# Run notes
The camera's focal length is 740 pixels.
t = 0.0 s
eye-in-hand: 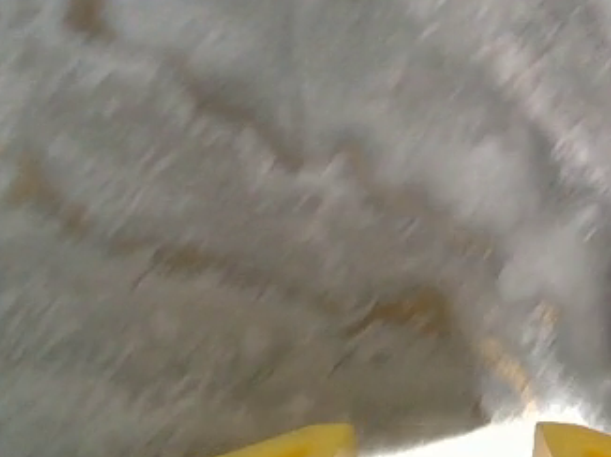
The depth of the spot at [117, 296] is 8.7 cm.
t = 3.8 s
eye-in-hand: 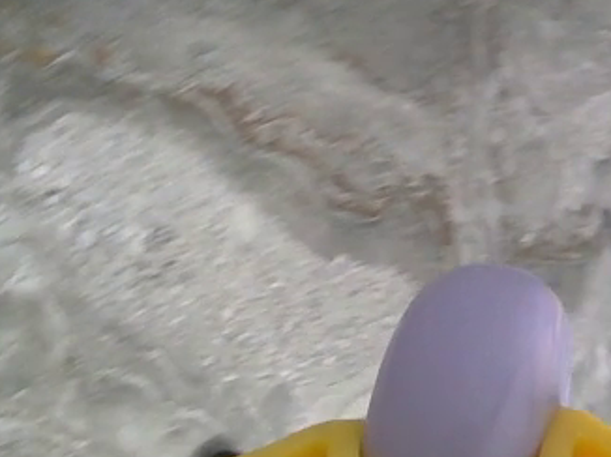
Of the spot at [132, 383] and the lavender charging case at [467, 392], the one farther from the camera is the spot at [132, 383].
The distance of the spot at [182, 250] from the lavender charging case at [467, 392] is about 14.1 cm.
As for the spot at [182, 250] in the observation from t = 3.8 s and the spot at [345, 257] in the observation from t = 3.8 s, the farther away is the spot at [345, 257] in the observation from t = 3.8 s.
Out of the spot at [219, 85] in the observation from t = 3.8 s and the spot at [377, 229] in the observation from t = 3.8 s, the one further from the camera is the spot at [377, 229] in the observation from t = 3.8 s.
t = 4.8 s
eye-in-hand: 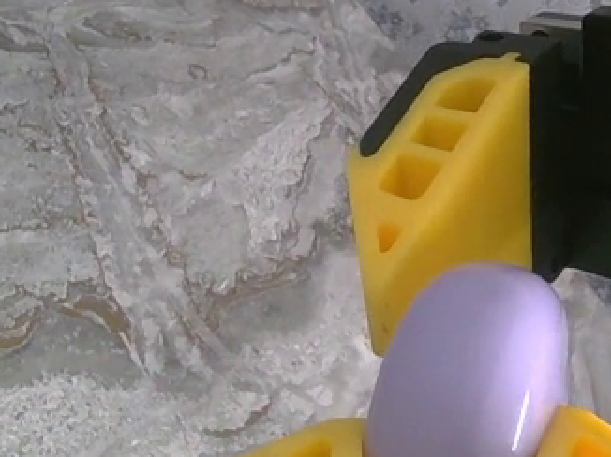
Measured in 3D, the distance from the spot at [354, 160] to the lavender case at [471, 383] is 7.4 cm.
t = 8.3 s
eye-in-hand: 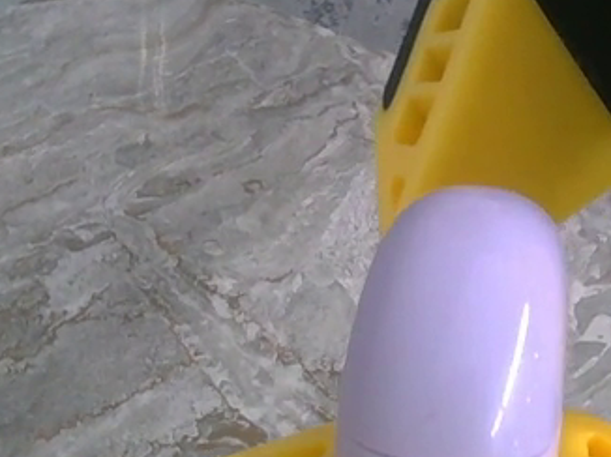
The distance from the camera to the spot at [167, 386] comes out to 36.2 cm.
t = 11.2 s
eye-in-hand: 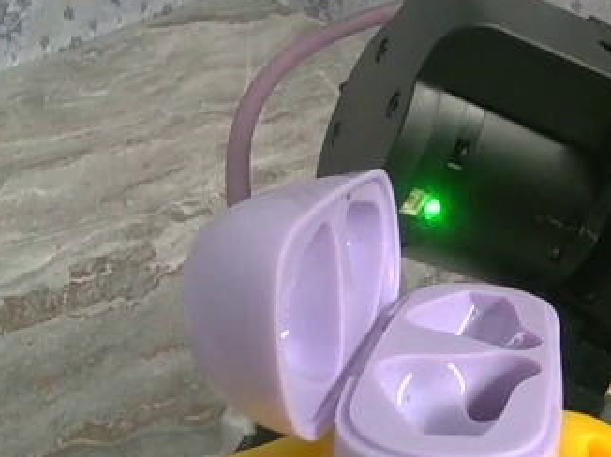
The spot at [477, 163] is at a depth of 16.0 cm.
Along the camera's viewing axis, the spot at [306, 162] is 56.5 cm out.
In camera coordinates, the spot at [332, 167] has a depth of 19.2 cm.
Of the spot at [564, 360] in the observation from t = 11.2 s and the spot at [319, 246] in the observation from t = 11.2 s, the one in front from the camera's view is the spot at [319, 246] in the observation from t = 11.2 s.
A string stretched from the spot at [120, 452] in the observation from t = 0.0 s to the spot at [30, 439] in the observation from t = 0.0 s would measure 1.0 cm.
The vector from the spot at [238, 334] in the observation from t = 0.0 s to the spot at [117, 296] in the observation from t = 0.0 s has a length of 1.4 cm.
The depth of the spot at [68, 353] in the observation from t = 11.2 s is 40.9 cm.
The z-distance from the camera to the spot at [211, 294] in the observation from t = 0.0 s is 8.8 cm.
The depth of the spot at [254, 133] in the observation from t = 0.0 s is 8.4 cm.
